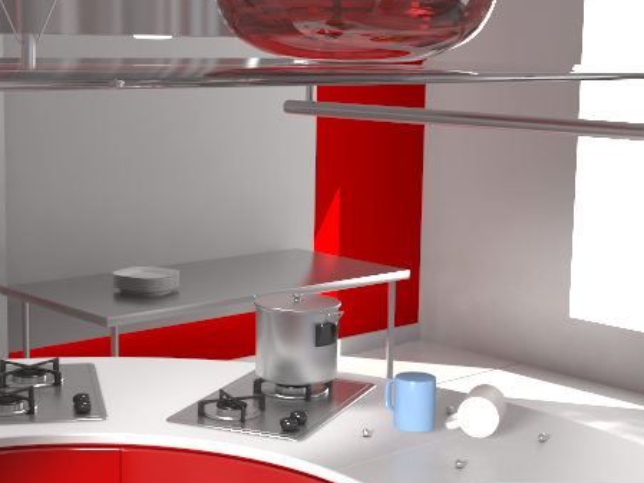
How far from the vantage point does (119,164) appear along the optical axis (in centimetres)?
527

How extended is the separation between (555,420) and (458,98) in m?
4.32

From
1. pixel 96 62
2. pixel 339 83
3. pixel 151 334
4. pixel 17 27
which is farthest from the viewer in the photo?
pixel 151 334

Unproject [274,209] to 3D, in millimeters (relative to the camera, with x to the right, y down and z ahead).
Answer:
(-221, -147, 5900)

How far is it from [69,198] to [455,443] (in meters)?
2.99

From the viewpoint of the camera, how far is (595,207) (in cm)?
646

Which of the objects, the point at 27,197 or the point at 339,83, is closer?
the point at 339,83

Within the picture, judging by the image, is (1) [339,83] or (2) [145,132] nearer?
(1) [339,83]

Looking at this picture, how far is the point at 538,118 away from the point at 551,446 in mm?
1607

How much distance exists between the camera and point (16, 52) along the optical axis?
4867mm

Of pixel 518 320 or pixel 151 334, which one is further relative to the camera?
pixel 518 320

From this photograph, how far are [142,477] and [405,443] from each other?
20.3 inches

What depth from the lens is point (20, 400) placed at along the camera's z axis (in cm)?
260

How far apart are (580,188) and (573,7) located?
0.88 meters

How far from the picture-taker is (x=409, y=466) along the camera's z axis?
2332 mm

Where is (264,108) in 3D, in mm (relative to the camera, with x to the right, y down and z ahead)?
(-262, -608, 5778)

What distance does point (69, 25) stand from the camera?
234cm

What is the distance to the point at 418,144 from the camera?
22.9ft

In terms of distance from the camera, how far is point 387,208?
687 centimetres

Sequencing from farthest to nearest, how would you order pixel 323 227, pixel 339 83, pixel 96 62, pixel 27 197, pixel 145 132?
pixel 323 227
pixel 145 132
pixel 27 197
pixel 96 62
pixel 339 83

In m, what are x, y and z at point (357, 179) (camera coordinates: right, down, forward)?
(0.19, -0.32, 6.68)

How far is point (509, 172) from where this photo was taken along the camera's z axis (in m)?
6.60

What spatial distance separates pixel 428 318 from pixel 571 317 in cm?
96
